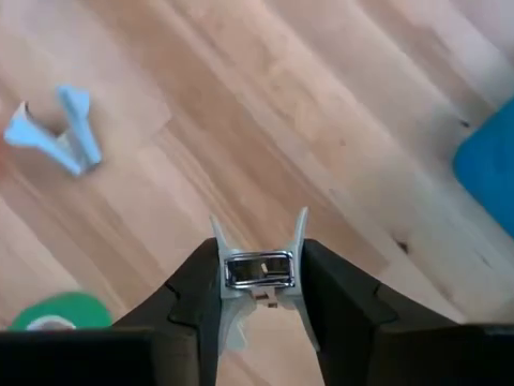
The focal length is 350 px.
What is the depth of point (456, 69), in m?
0.23
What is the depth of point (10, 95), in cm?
24.2
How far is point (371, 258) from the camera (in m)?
0.23
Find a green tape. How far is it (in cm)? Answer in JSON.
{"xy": [74, 307], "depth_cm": 22.8}
